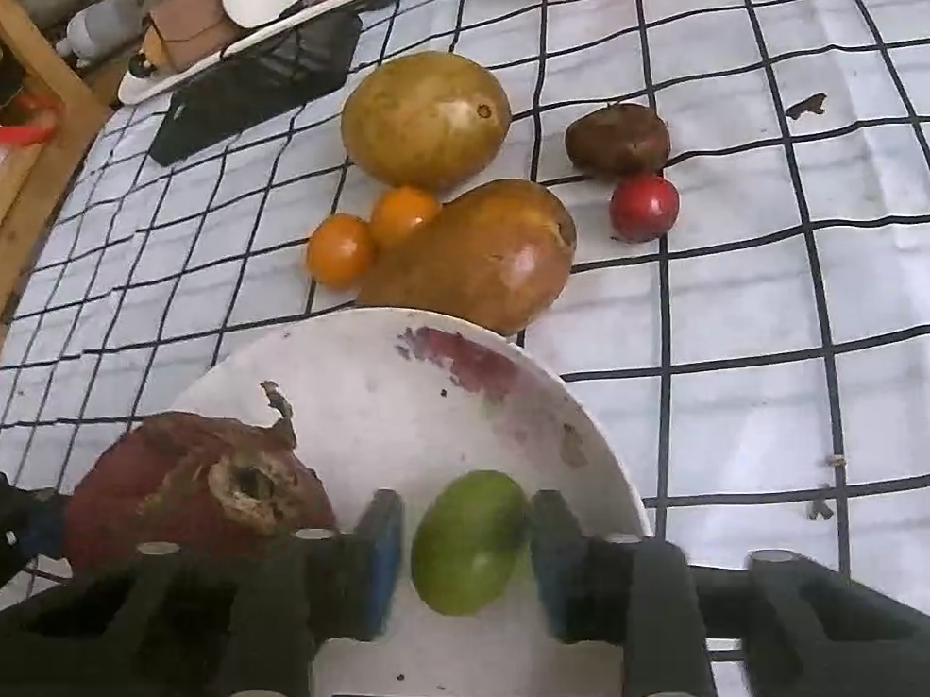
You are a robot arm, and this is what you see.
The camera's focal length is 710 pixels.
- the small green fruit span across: 27 mm
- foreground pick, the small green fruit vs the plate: the small green fruit
